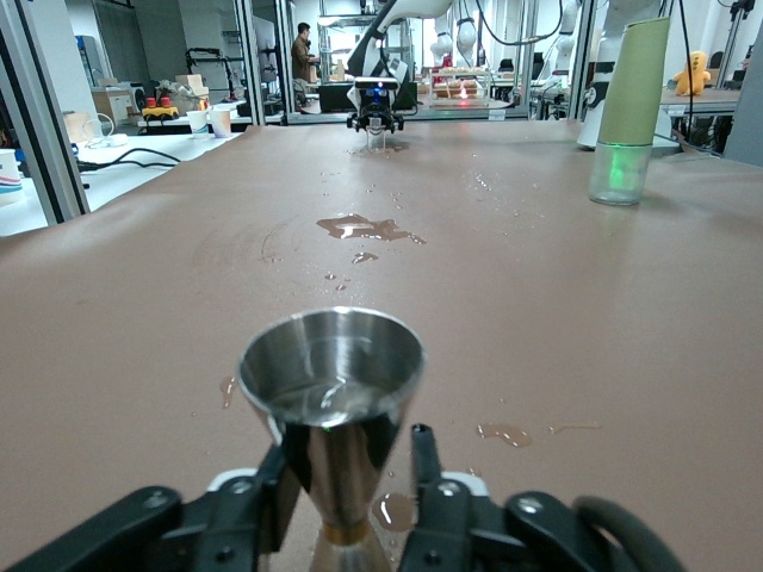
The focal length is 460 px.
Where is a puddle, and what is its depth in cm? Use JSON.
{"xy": [358, 227], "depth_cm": 60.1}
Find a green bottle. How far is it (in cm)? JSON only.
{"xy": [628, 107], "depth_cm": 61.3}
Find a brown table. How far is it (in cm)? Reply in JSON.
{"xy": [596, 322], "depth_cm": 36.4}
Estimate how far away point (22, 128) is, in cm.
55.2
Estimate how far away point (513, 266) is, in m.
0.469
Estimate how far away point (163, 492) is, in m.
0.112
